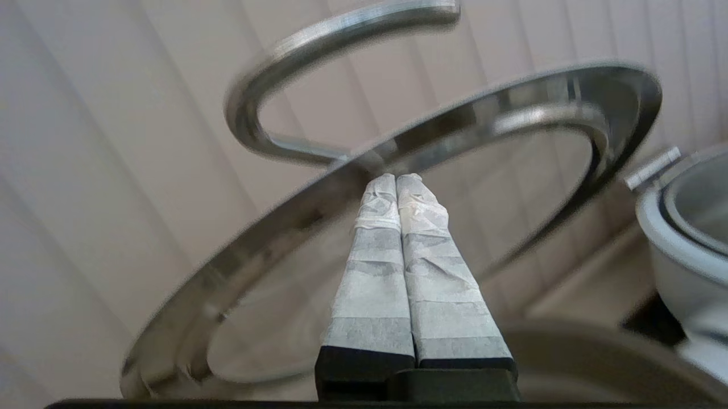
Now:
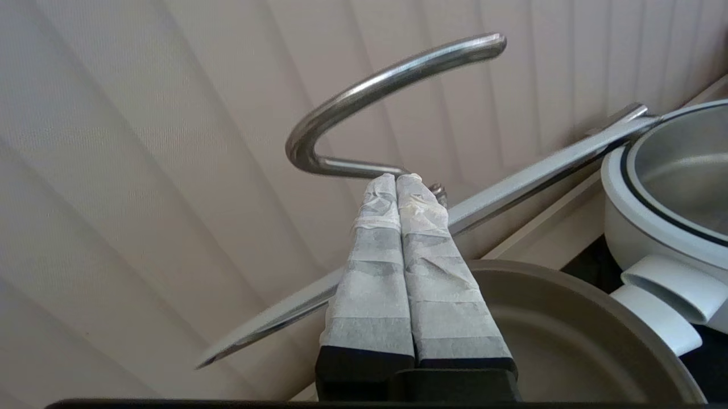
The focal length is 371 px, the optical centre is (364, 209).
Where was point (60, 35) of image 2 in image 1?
[69, 84]
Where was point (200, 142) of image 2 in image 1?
[195, 186]
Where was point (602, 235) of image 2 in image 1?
[654, 293]
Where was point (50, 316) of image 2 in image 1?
[24, 372]
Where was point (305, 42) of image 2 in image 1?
[300, 88]
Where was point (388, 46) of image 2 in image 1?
[385, 92]
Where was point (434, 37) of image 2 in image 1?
[432, 83]
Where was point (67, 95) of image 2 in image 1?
[70, 138]
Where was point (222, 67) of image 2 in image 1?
[219, 112]
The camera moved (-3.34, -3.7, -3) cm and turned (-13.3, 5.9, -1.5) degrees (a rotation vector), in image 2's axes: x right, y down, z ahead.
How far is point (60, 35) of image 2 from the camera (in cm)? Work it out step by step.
Match in image 1: (69, 84)
Lens distortion: small
Corrected for the turn = (69, 84) rotated by (13.3, -5.9, 1.5) degrees = (-39, -53)
Shift in x = -39 - 60 = -99 px
Pixels from centre = -39 - 364 = -403 px
Depth = (focal length * move right - pixels from centre * move ahead) / shift = (371 * (-3.34) - (-403) * (-3)) / (-99) = (-1239.14 - 1209) / (-99) = -2448.14 / (-99) = 24.7 cm
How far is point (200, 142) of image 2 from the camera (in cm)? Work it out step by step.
Match in image 1: (195, 186)
Lens distortion: small
Corrected for the turn = (195, 186) rotated by (13.3, -5.9, 1.5) degrees = (139, 87)
Shift in x = 139 - 200 = -61 px
Pixels from centre = 139 - 364 = -225 px
Depth = (focal length * move right - pixels from centre * move ahead) / shift = (371 * (-3.34) - (-225) * (-3)) / (-61) = (-1239.14 - 675) / (-61) = -1914.14 / (-61) = 31.4 cm
